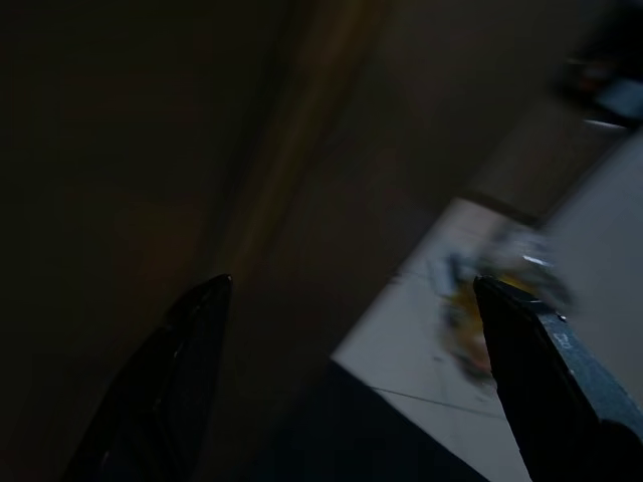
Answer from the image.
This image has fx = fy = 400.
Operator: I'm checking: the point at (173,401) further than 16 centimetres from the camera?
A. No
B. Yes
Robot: A. No
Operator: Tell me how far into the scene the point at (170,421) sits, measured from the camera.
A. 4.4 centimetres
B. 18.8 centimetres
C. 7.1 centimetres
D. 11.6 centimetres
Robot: C. 7.1 centimetres
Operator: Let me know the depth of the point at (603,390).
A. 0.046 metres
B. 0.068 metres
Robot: B. 0.068 metres
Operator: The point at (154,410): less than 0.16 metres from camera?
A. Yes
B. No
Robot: A. Yes
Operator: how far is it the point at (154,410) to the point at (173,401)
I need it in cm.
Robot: 0.5 centimetres.
